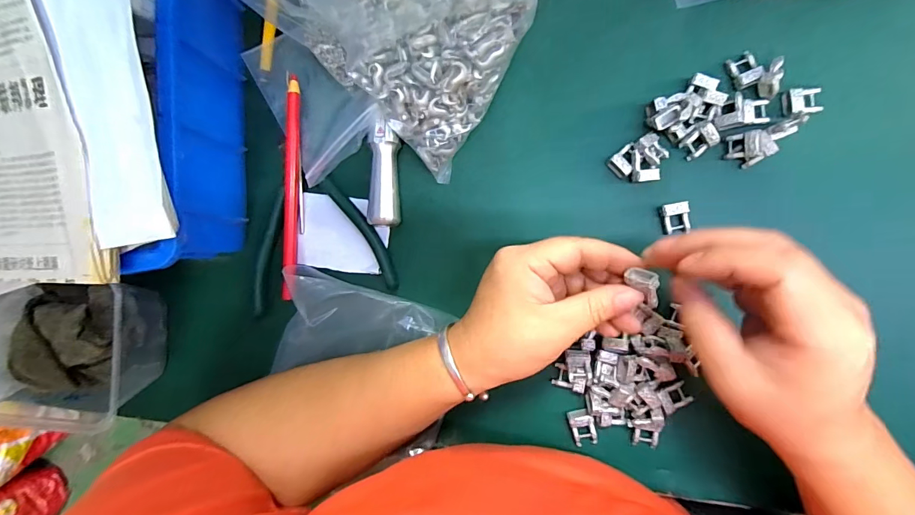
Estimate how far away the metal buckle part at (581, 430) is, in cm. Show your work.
Edges: (573, 410), (581, 447)
Actual size across the line of sight ≈ 2.6 cm
Size in pixels = √((581 - 573)² + (447 - 410)²) = 38 px
Focal length ≈ 410 px
Distance from the camera = focal length · actual size / size in pixels = 410 · 2.6 / 38 = 28.1 cm
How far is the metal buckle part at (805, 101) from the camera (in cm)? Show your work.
Edges: (783, 107), (823, 107)
Actual size across the line of sight ≈ 2.7 cm
Size in pixels = 823 - 783 = 40 px
Distance from the camera = focal length · actual size / size in pixels = 410 · 2.7 / 40 = 27.7 cm
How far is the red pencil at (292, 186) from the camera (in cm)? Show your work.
Edges: (295, 75), (289, 299)
Actual size across the line of sight ≈ 17.0 cm
Size in pixels = √((295 - 289)² + (299 - 75)²) = 224 px
Distance from the camera = focal length · actual size / size in pixels = 410 · 17.0 / 224 = 31.1 cm
